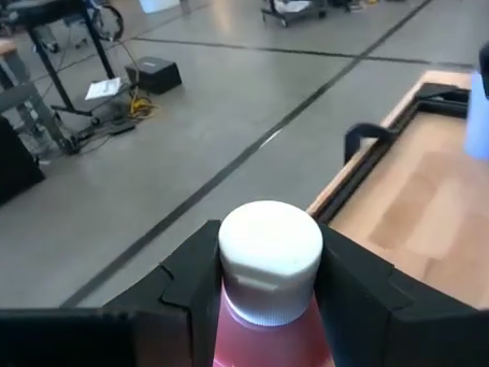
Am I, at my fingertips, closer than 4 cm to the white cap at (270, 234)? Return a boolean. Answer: True
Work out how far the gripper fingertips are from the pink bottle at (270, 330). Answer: About 2.7 cm straight-line.
